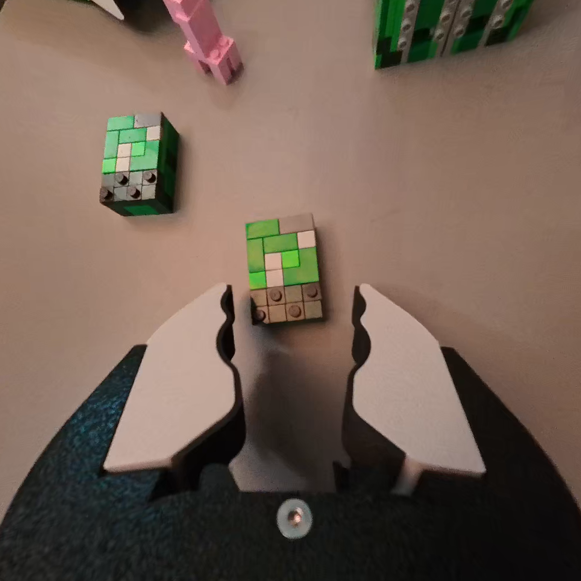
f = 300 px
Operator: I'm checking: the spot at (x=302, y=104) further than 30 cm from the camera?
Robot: no
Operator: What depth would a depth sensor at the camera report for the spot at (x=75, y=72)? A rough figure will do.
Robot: around 20 cm
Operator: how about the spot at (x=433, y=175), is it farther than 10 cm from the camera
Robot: yes
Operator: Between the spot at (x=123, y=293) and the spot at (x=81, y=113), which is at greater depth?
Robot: the spot at (x=81, y=113)
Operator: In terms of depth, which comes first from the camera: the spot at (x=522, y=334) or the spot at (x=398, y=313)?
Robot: the spot at (x=398, y=313)
